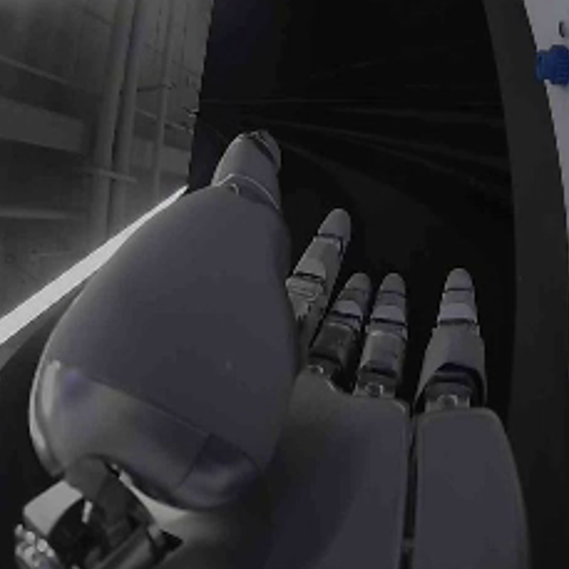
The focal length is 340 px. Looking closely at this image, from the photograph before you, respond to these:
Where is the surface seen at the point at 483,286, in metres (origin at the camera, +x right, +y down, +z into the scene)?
(0.438, 0.026, 0.707)

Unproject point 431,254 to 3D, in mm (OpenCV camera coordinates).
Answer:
(350, -43, 792)

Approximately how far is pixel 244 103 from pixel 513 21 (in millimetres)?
1127

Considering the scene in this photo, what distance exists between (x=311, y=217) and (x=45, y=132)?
1.74m

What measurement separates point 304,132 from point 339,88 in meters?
0.18

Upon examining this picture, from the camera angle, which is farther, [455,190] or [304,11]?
[304,11]

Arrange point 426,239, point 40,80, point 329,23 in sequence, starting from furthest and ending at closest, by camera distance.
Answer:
point 40,80, point 329,23, point 426,239

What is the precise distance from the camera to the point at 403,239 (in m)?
0.83

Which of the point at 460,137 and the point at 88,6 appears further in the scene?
the point at 88,6

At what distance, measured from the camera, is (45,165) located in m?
1.77

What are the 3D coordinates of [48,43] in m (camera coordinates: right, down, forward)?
(-1.488, -1.148, 1.561)

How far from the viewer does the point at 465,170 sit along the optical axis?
0.83m

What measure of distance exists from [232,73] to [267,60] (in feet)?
0.56

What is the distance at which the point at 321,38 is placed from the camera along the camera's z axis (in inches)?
43.23

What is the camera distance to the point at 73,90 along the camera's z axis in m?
1.80

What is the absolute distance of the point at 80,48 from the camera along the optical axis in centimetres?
175.2

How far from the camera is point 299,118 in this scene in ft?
3.64

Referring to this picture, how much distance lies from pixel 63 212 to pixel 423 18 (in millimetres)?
2214

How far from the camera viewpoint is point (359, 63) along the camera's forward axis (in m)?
1.04

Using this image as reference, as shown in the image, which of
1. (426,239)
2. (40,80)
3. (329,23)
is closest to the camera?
(426,239)

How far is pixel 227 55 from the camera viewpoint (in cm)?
129.0

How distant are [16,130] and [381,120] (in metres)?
1.93

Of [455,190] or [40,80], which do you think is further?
[40,80]
